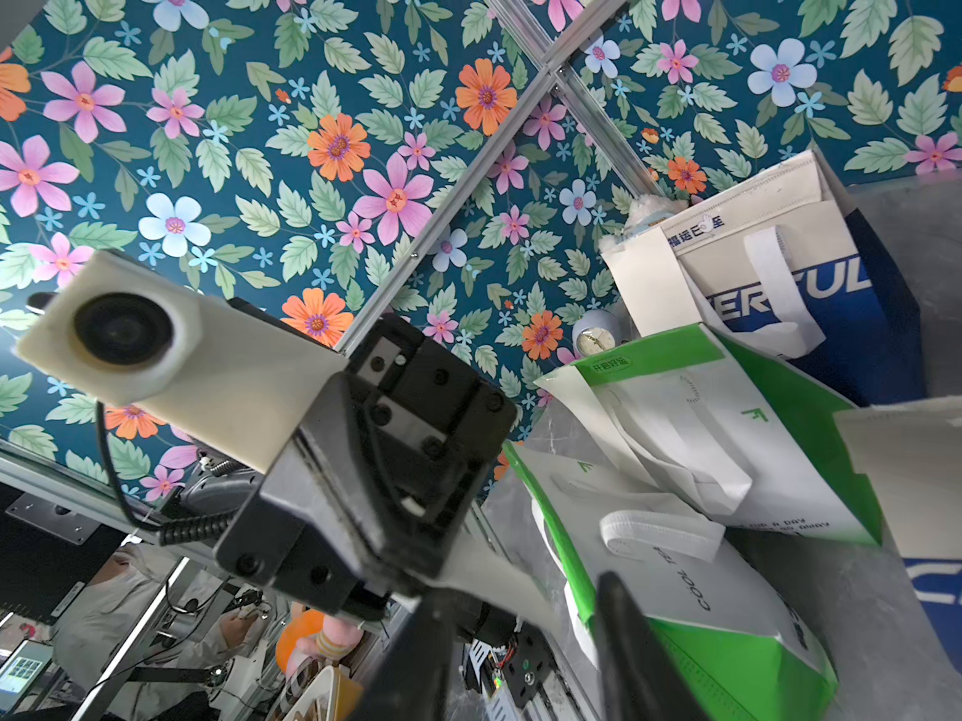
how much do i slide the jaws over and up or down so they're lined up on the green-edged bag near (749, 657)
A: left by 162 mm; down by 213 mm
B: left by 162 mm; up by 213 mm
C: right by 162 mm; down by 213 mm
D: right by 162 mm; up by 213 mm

C

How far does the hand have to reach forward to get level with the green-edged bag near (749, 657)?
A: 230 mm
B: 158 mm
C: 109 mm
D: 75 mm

C

